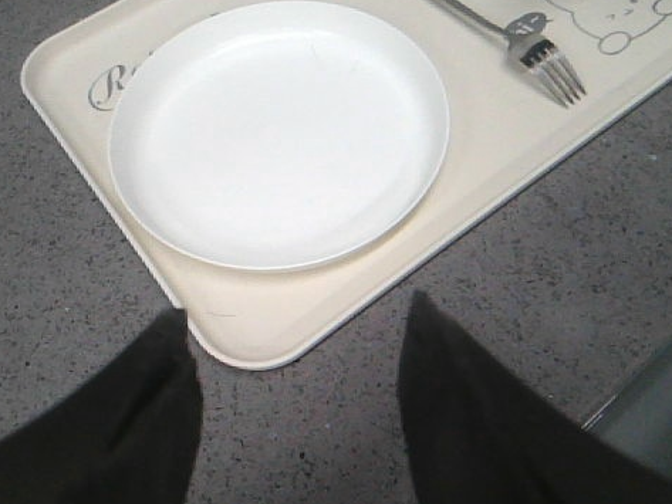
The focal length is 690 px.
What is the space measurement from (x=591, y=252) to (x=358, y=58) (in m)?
0.169

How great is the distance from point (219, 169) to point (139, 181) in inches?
1.69

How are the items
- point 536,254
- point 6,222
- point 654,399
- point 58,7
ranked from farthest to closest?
point 58,7 > point 6,222 > point 536,254 > point 654,399

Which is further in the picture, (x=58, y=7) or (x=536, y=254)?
(x=58, y=7)

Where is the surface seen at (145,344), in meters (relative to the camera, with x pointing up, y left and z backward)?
(-0.013, 0.027, -0.101)

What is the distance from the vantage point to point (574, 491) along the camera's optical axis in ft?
0.238

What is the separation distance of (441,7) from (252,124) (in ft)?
0.473

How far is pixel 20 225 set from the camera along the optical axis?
37.0cm

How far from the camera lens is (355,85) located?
1.301 ft

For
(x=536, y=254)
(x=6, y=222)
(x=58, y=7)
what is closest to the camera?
(x=536, y=254)

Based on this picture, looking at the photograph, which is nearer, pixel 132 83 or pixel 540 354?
pixel 540 354

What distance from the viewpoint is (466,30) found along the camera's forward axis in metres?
0.417

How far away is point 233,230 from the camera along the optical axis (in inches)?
13.96

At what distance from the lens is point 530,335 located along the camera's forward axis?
0.324m

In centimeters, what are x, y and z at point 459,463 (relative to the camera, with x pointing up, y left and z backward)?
(-2.8, -1.6, -9.7)

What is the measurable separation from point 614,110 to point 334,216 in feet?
0.530

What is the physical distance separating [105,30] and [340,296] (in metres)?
0.245

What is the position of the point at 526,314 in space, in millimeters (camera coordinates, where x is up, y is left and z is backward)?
(-28, -87, -329)

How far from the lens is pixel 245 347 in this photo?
1.071ft

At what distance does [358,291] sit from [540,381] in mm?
89

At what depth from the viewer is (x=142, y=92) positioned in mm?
392

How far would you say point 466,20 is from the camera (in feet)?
1.383

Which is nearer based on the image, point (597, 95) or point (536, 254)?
point (536, 254)
